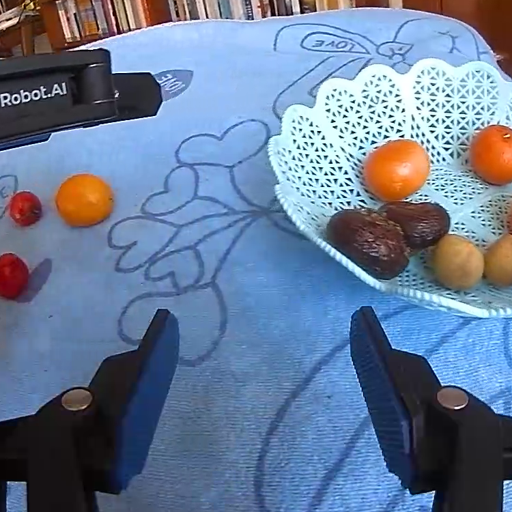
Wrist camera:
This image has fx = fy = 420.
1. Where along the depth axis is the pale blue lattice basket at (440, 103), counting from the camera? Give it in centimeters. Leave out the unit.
27.8
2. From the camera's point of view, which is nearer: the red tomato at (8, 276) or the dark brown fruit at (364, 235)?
dark brown fruit
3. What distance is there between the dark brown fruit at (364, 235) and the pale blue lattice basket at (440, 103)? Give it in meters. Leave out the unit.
0.164
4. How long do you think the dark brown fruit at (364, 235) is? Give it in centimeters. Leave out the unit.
3.9
